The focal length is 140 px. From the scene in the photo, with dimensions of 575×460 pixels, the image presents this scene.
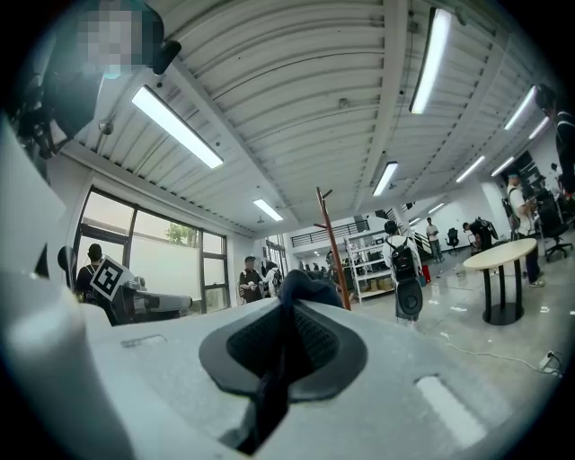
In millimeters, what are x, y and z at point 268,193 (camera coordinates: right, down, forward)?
(-455, -876, 2879)

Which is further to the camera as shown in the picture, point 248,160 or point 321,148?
point 321,148

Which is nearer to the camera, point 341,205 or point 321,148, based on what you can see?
point 321,148

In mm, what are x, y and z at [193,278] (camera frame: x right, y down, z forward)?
(-2282, 1068, 2766)

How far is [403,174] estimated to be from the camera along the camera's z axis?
8.586 feet

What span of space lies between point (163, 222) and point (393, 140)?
472.8 centimetres

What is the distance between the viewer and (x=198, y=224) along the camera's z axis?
301.2cm

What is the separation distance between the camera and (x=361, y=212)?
4085 mm

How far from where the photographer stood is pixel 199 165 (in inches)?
69.44

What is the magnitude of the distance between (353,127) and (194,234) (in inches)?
157.13

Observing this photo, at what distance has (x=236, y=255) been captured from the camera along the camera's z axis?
13.096 feet

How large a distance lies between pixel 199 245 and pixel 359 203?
4.525 meters

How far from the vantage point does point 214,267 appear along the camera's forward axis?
133.99 inches

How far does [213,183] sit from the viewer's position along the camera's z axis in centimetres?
223.4

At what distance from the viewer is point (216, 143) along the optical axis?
4.873ft

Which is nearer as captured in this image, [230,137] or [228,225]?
[230,137]

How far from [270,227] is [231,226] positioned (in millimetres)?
1310
